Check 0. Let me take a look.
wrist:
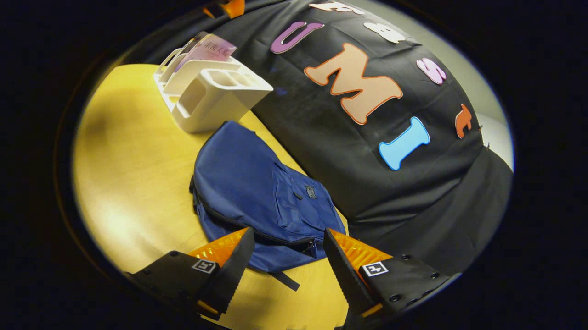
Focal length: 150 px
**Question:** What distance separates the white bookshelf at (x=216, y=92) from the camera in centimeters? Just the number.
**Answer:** 20.5

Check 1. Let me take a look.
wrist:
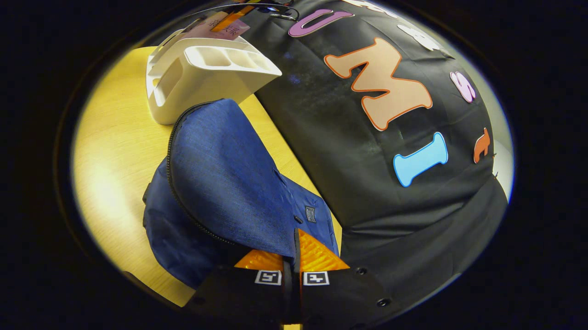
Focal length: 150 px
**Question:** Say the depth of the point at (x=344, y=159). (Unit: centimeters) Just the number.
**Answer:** 54.9

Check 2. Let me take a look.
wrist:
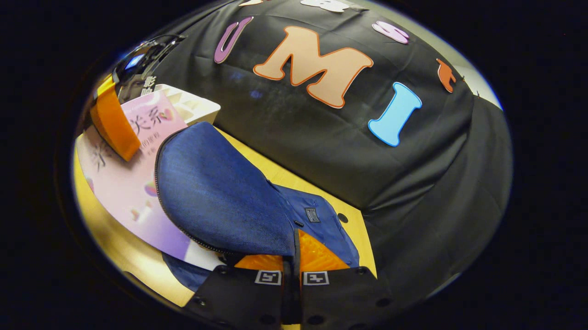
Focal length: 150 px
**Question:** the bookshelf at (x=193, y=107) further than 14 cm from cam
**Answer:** Yep

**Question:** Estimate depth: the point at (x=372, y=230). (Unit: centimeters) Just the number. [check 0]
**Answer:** 71.9

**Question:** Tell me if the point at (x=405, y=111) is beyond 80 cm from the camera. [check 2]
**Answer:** Nope

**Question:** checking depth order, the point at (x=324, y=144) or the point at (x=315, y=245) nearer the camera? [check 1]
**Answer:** point at (x=315, y=245)

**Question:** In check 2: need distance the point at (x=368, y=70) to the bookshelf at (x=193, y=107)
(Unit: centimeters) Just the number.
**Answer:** 58.7

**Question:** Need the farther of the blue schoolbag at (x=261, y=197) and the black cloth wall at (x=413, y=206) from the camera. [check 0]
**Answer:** black cloth wall

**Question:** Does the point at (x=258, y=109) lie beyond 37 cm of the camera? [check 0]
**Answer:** Yep

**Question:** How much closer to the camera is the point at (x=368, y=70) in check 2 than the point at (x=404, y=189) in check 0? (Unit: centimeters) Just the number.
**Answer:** 22.3

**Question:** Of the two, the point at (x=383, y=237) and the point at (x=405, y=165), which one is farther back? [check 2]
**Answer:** point at (x=383, y=237)

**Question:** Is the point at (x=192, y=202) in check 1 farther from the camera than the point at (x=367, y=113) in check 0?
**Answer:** Nope

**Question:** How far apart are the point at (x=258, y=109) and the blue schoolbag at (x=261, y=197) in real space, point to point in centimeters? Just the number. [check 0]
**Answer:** 58.5

